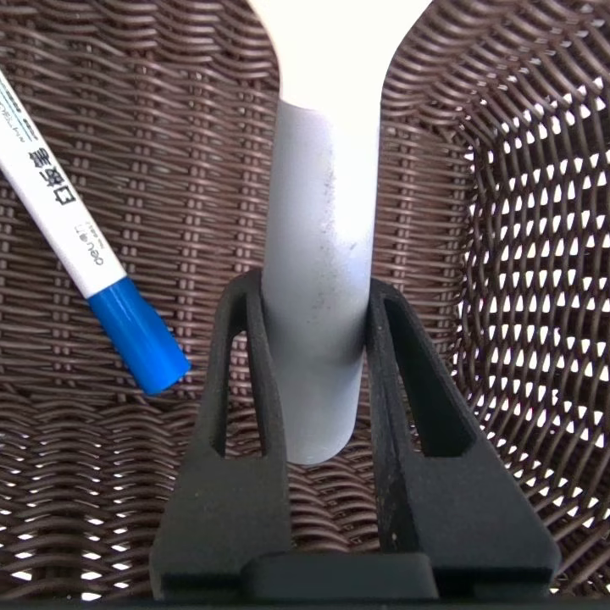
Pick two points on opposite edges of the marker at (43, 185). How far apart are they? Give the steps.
True size: about 1.6 cm
Edges: (21, 200), (64, 172)
Size in the image = sqrt((64 - 21)^2 + (200 - 172)^2) = 51 px
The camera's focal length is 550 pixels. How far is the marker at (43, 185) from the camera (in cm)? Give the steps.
Depth = focal length * true size / size in the image = 550 * 1.6 / 51 = 17.3 cm
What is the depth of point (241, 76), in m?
0.209
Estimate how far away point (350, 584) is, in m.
0.083
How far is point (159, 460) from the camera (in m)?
0.172
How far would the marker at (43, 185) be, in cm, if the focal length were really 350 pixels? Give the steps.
Depth = focal length * true size / size in the image = 350 * 1.6 / 51 = 11.0 cm
